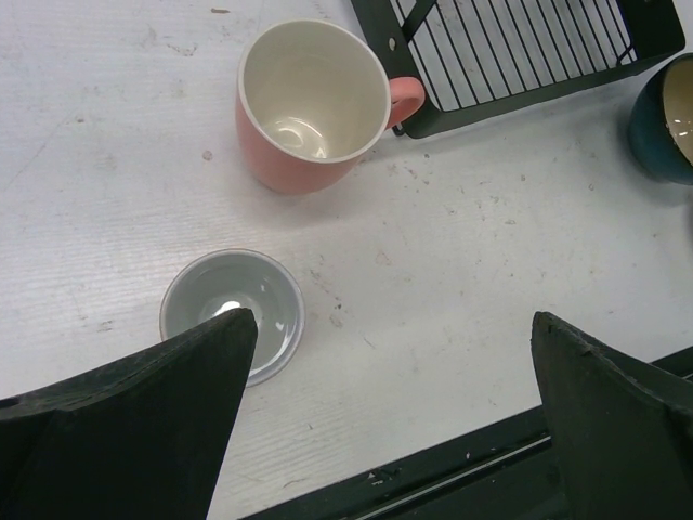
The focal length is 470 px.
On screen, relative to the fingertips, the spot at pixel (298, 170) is higher.
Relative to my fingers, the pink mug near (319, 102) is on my left.
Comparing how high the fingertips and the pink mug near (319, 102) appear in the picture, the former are lower.
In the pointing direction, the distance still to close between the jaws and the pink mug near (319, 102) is 0.202 m.
